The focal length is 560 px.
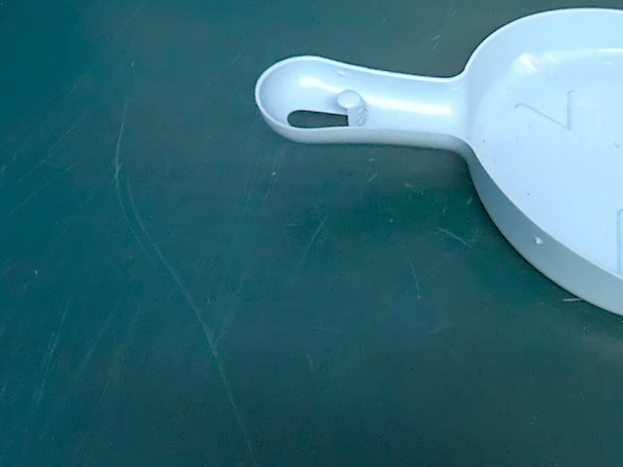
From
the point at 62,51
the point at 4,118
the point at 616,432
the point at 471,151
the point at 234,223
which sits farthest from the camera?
the point at 62,51

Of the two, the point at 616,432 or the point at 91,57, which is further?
the point at 91,57

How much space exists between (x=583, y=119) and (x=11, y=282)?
0.214 metres

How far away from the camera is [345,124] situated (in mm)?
207

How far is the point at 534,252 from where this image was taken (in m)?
0.172

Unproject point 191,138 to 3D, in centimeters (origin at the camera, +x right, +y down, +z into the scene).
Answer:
(-4.7, -3.7, 23.8)

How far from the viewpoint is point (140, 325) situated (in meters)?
0.196

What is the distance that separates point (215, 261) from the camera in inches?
8.04

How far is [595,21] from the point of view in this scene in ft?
0.733

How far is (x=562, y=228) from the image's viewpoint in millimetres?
175

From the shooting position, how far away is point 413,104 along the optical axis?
0.198m

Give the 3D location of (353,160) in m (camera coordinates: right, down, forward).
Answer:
(0.018, -0.027, 0.218)

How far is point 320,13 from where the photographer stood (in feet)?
0.895

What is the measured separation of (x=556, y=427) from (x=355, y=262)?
7.8 centimetres

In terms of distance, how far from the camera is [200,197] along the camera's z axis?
220mm

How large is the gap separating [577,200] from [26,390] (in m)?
0.182

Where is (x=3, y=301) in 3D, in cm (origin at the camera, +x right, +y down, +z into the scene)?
(-9.8, 1.9, 20.9)

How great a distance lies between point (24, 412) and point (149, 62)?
0.148 metres

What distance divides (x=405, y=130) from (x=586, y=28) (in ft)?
0.346

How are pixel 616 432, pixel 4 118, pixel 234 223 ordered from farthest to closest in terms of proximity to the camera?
1. pixel 4 118
2. pixel 234 223
3. pixel 616 432

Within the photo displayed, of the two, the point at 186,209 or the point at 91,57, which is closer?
the point at 186,209

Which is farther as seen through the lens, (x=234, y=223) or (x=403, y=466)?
(x=234, y=223)

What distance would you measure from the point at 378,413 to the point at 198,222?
0.093 metres
